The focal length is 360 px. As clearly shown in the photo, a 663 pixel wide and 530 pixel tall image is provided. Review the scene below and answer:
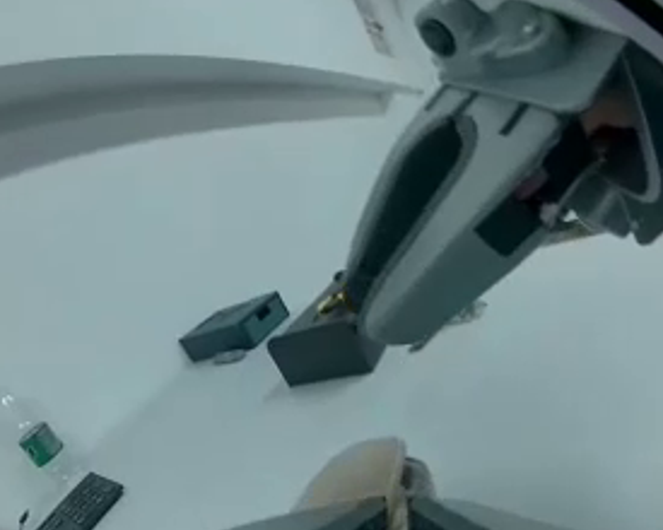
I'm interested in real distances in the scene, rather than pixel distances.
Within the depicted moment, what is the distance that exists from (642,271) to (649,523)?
33.1cm

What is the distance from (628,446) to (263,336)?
2.311 ft

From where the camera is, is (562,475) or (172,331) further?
(172,331)

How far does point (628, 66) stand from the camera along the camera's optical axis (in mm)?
71

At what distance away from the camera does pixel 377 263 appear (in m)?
0.16

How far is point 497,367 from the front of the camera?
326 millimetres

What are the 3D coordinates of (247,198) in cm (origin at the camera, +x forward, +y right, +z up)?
(117.8, -26.9, 21.2)

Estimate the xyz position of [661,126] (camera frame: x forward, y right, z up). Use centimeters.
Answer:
(7.9, 9.4, 4.6)

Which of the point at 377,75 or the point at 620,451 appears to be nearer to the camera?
the point at 620,451

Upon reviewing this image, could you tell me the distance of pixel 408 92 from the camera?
2.49 meters

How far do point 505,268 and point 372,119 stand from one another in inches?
84.79

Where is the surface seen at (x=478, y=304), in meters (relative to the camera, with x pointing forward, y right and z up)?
(0.462, 0.198, -0.051)

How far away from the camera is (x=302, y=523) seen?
86mm

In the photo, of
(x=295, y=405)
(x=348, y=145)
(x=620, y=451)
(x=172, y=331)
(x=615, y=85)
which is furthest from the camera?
(x=348, y=145)

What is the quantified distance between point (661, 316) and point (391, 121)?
2254 mm

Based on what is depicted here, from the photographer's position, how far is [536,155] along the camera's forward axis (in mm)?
89

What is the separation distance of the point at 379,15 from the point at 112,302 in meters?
2.42

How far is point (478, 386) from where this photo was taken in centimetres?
31.4

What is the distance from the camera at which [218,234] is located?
1060mm

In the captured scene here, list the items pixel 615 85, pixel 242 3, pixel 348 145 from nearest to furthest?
1. pixel 615 85
2. pixel 242 3
3. pixel 348 145

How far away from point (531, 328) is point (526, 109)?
1.065 feet

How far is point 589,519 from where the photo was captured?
0.15 meters

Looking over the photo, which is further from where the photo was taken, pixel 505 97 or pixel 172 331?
pixel 172 331
